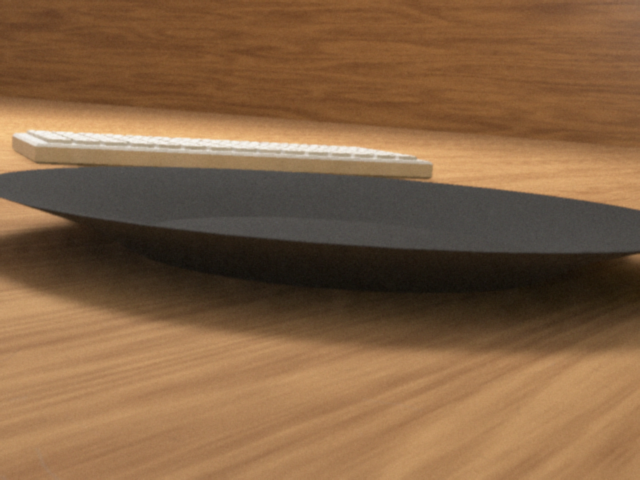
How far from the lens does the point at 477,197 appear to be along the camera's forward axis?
1.497 ft

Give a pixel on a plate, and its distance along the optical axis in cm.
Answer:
(333, 221), 43.3 cm

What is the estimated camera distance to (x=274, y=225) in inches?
15.93

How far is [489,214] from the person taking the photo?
1.427 ft

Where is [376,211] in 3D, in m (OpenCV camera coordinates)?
(0.025, -0.012, 0.448)

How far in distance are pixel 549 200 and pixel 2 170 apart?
0.34 metres

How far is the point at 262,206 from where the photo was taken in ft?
1.45

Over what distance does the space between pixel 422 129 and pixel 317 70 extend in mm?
392

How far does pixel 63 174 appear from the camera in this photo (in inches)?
15.88

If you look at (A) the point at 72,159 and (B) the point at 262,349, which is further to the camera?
(A) the point at 72,159

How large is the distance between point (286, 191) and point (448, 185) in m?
0.07

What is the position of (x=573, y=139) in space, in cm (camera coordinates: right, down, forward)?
(65.3, -25.9, 265.1)

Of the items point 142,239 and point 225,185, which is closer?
point 142,239

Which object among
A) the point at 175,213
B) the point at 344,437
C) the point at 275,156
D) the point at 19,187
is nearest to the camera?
the point at 344,437

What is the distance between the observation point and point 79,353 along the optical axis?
20.5 centimetres

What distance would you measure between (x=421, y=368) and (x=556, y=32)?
2.57m

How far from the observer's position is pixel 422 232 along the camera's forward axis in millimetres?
415

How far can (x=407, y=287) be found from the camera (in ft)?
0.96
